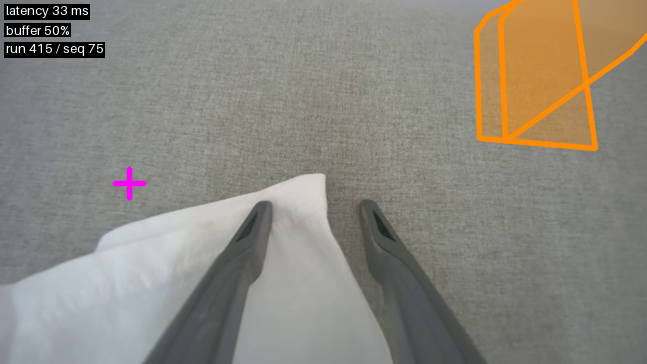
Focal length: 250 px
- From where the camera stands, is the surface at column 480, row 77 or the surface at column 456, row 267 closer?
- the surface at column 456, row 267
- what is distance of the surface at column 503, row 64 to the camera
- 0.143 m
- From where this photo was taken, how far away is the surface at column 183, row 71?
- 0.137 m
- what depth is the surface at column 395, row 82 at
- 0.134 m
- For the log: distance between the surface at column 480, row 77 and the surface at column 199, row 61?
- 0.160 m
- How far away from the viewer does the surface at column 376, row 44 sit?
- 0.143 m
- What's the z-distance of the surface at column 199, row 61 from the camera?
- 0.139 m
